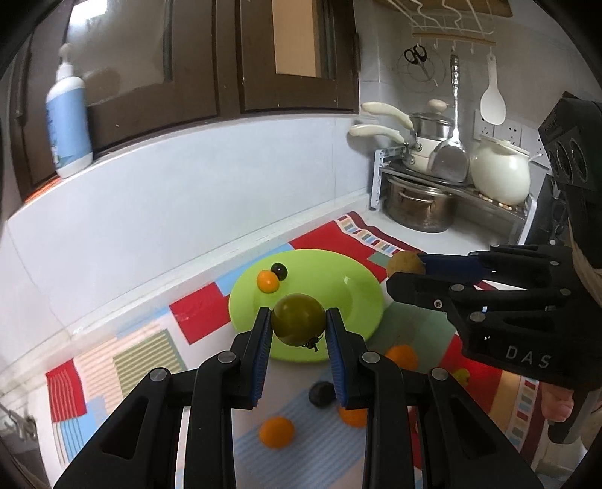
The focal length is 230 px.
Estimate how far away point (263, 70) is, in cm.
32.5
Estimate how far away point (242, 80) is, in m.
0.312
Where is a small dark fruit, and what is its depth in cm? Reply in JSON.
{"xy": [320, 396], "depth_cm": 19.7}
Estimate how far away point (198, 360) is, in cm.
25.5
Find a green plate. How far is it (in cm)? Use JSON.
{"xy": [331, 277], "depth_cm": 37.0}
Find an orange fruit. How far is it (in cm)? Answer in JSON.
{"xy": [277, 432], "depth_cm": 16.4}
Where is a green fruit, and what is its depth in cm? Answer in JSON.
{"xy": [297, 316], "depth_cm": 10.7}
